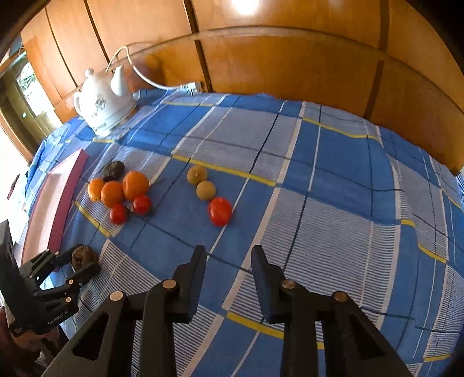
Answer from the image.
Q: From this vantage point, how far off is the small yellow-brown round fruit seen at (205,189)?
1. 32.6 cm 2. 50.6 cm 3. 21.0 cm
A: 3
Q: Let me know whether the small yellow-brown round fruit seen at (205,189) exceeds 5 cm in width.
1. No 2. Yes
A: 1
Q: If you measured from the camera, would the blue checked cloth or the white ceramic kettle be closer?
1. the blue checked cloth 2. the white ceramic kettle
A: 1
